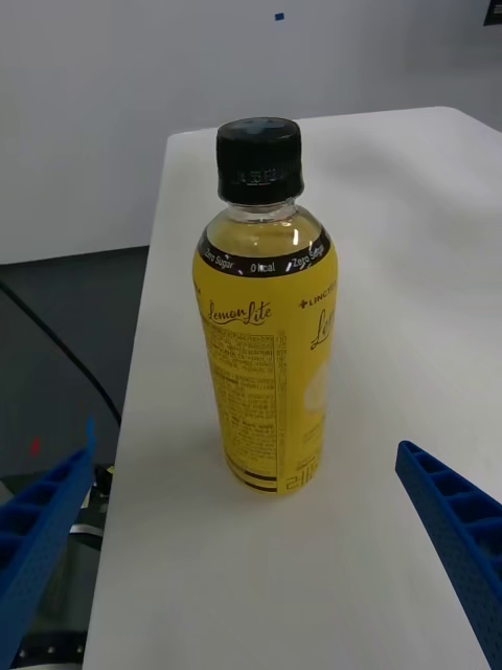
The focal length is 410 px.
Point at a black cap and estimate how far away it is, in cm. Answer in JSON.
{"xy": [259, 158], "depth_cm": 13.5}
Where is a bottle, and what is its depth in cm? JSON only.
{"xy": [268, 324], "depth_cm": 16.0}
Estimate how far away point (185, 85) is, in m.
1.474
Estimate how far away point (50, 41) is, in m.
1.340
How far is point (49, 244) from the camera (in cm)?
180.5
